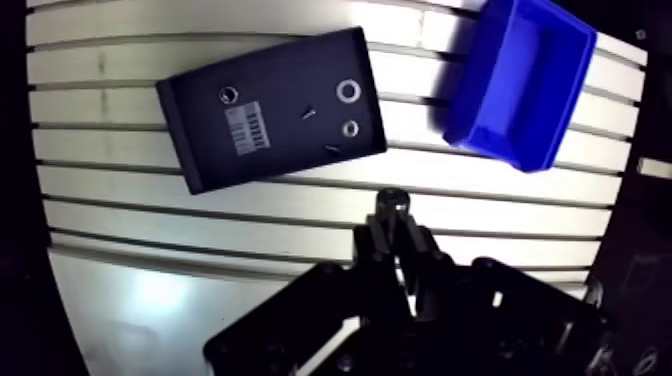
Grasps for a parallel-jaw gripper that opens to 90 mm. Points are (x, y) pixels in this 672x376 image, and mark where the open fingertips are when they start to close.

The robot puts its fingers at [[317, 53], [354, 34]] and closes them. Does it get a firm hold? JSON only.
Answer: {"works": false, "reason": "finger_hits_object"}

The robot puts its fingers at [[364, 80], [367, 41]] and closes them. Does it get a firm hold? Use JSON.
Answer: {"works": false, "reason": "too_narrow"}

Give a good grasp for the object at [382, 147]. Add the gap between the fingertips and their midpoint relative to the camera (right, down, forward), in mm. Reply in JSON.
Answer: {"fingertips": [[358, 90], [385, 87]], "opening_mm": 27, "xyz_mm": [50, -102, 369]}

